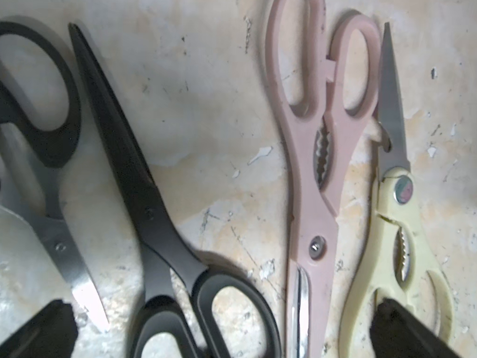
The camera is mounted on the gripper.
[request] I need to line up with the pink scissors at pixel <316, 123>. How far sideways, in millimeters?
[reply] My estimate is 42 mm to the right.
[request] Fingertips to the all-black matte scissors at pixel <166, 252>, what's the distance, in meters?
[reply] 0.046 m.
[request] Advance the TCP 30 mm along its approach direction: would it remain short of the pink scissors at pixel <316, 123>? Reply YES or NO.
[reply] YES
